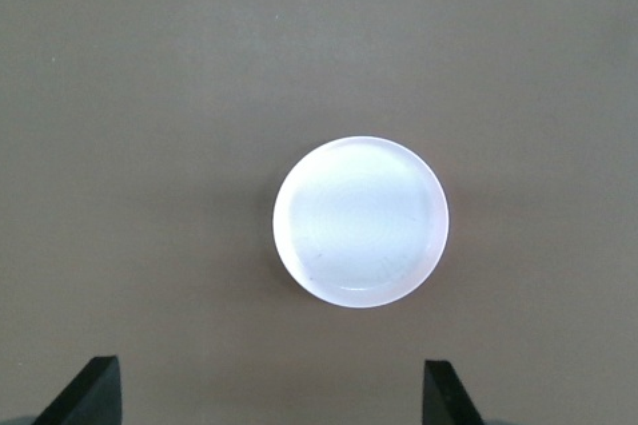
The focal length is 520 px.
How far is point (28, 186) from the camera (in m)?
0.564
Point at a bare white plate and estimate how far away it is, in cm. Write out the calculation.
Location: (362, 211)
Edges: (299, 284), (422, 161)
Size in pixels = sqrt((422 - 299)^2 + (284 - 161)^2) = 174 px
Actual size: about 18.5 cm
Distance = focal length * actual size / size in pixels = 520 * 18.5 / 174 = 55.3 cm
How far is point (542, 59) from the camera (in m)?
0.540
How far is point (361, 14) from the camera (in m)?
0.535
